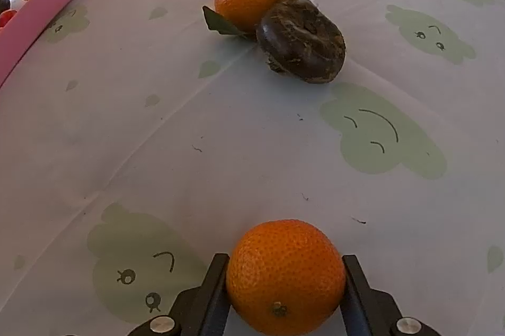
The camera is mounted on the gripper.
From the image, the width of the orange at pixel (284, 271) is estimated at 0.037 meters.
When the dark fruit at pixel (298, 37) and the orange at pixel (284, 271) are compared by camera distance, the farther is the dark fruit.
